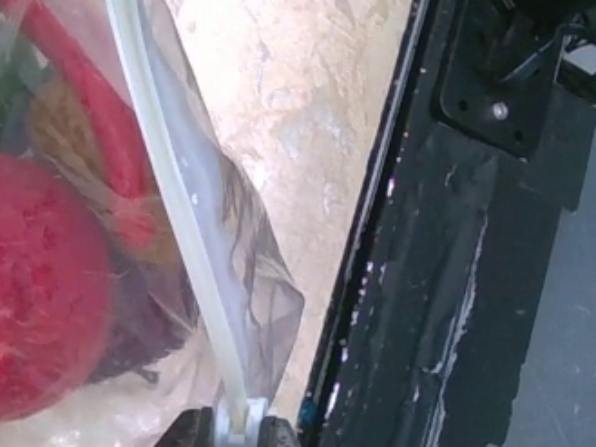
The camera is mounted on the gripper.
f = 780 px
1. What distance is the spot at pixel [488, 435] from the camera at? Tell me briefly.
41.9 centimeters or so.
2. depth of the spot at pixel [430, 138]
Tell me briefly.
The spot at pixel [430, 138] sits about 42.2 centimeters away.
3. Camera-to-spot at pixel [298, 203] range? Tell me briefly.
Around 38.8 centimeters.
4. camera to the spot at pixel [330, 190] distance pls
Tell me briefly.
The spot at pixel [330, 190] sits about 39.7 centimeters away.
